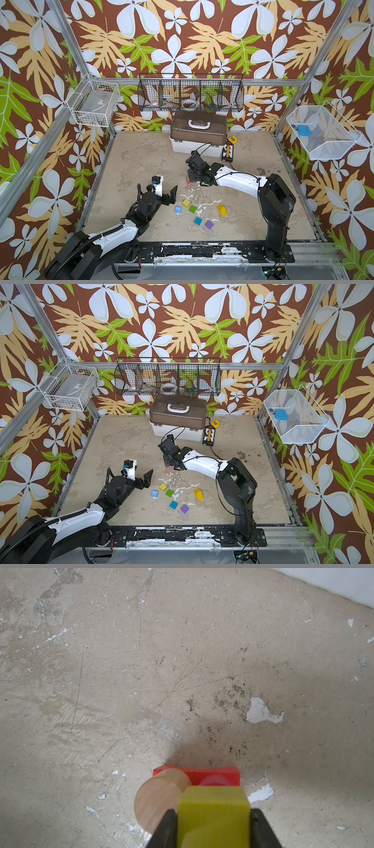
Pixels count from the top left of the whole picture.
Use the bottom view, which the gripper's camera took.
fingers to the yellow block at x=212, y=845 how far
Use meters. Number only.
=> 0.01
